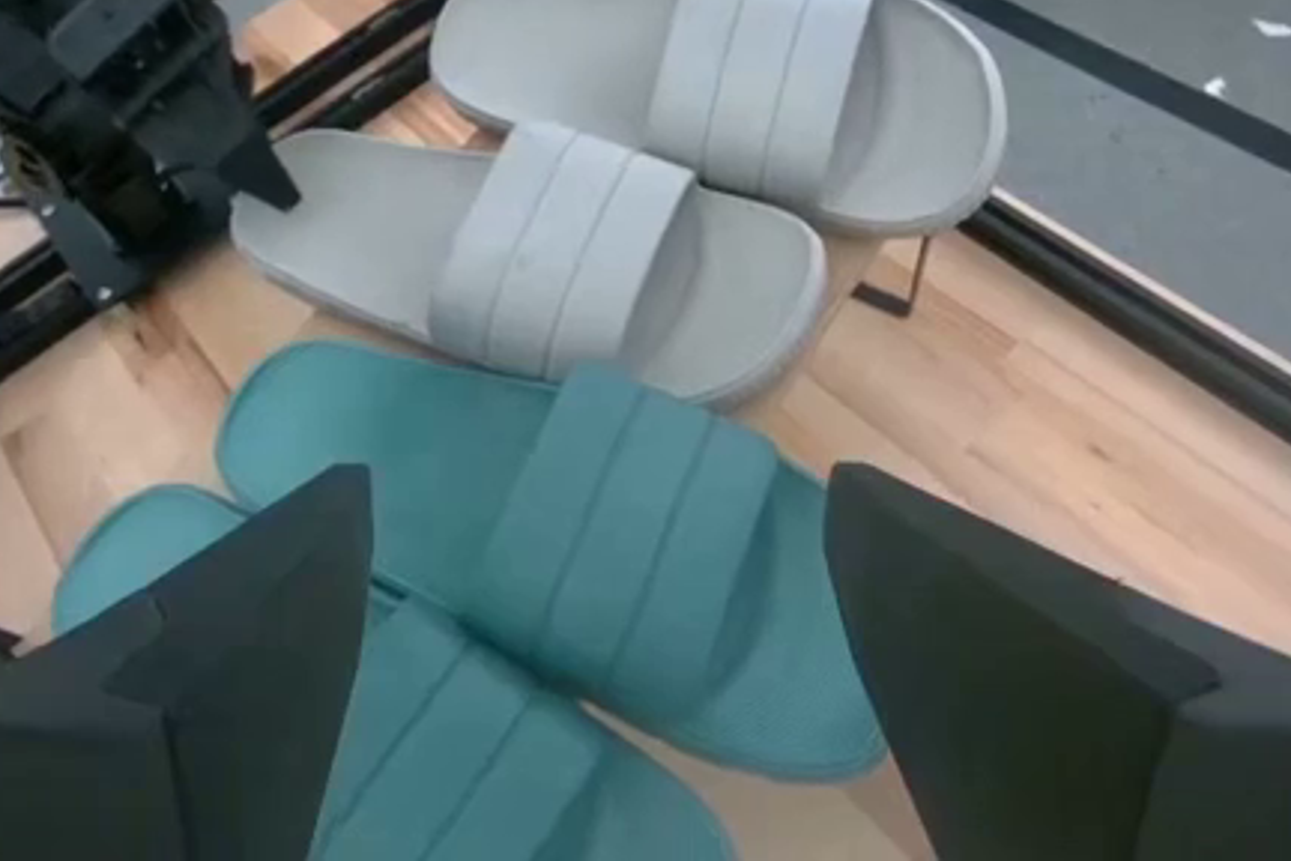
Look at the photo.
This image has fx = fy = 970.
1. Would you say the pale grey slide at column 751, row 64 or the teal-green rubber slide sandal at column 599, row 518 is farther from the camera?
the pale grey slide
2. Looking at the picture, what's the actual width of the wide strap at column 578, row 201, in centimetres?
roughly 7.1 cm
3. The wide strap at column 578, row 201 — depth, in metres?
roughly 0.354 m
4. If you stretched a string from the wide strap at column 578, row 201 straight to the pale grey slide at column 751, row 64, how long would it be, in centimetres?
roughly 8.2 cm
